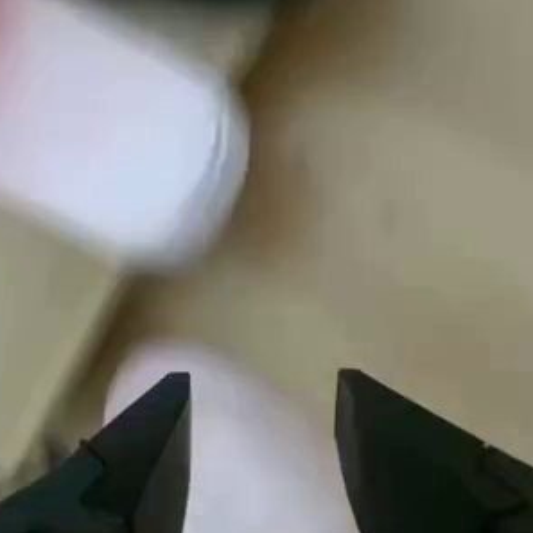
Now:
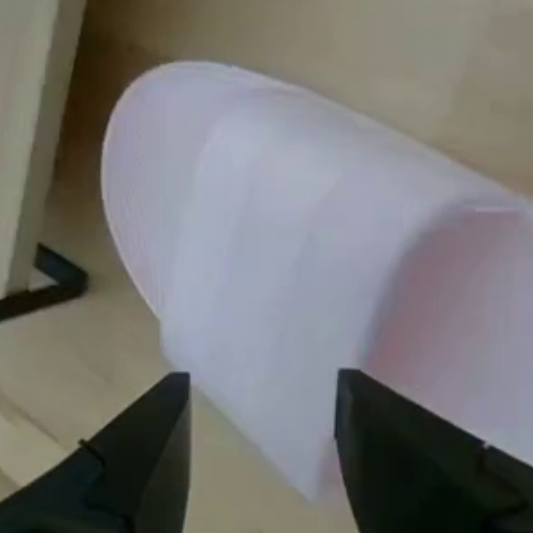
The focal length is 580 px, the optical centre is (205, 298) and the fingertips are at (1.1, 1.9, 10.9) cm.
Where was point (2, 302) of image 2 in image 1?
[9, 478]
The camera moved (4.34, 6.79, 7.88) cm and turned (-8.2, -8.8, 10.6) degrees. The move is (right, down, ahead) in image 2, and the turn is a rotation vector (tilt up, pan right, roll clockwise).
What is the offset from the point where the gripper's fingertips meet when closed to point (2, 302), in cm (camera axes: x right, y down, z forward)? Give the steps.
In image 1: (9, 478)
Lens distortion: small
Corrected for the turn = (9, 478) rotated by (8.2, 8.8, -10.6) degrees = (135, 409)
Disparity in x = 135 - 2 = 133 px
Pixels from centre = 135 - 205 = -70 px
Depth = (focal length · move right - pixels from centre · move ahead) / disparity = (580 · 4.34 - (-70) · 7.88) / 133 = (2517.2 - (-551.6)) / 133 = 3068.8 / 133 = 23.1 cm
Right of the camera = (x - centre x) · depth / focal length = (2 - 205) · 23.1 / 580 = -8.1 cm
Down from the camera = (y - centre y) · depth / focal length = (302 - 298) · 23.1 / 580 = 0.2 cm
From the fingertips = (right, down, depth) - fingertips = (-8.1, 0.2, 23.1) - (1.1, 1.9, 10.9) = (-9.2, -1.7, 12.2) cm
Would the fingertips close on that exact spot? no
